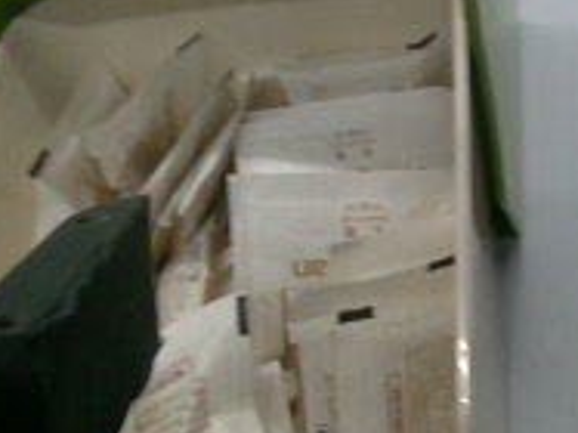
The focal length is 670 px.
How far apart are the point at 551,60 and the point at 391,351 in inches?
6.98

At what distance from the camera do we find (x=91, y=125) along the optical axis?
0.701ft

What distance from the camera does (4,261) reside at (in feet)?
0.633

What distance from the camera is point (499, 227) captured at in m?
0.212

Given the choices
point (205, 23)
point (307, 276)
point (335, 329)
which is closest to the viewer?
point (335, 329)

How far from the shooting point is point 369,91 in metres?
0.197

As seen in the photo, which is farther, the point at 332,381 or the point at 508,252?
the point at 508,252

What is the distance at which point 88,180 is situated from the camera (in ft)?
0.685

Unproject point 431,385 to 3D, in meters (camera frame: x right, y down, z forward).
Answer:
(0.034, 0.040, 0.161)

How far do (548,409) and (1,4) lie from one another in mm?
198

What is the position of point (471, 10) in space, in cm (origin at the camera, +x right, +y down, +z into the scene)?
(3.8, -4.3, 13.7)

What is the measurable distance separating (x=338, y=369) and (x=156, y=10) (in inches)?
4.54

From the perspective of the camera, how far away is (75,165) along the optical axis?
8.09 inches

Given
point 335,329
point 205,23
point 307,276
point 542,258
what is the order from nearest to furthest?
1. point 335,329
2. point 307,276
3. point 205,23
4. point 542,258

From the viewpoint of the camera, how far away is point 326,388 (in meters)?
0.155

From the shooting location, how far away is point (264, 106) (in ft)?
0.683

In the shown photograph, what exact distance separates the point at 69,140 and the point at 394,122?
9.7 cm

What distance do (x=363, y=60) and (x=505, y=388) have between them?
11.0 centimetres

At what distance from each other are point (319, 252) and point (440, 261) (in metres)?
0.031

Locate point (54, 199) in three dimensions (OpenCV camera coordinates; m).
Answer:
(-0.065, -0.005, 0.194)

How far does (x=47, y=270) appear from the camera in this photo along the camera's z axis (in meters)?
0.079

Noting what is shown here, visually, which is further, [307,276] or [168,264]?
[168,264]

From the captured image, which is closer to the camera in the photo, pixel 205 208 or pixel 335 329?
pixel 335 329
